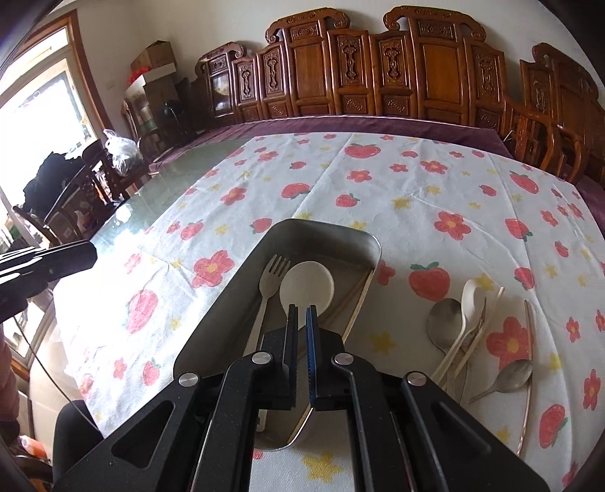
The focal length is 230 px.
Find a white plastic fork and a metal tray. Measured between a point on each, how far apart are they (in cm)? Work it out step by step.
White plastic fork: pixel (276, 268), depth ≈ 25.9 cm
Metal tray: pixel (347, 251), depth ≈ 25.1 cm
Difference in the image plane ≈ 8.1 cm
Depth difference = 25.9 − 25.1 = 0.8 cm
Total distance = √(difference in the image plane² + depth difference²) = √(8.1² + 0.8²) = 8.1 cm
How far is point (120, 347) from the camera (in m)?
0.245
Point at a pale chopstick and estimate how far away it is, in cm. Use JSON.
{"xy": [482, 332], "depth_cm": 16.5}
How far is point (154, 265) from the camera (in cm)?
35.0
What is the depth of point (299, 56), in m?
0.957
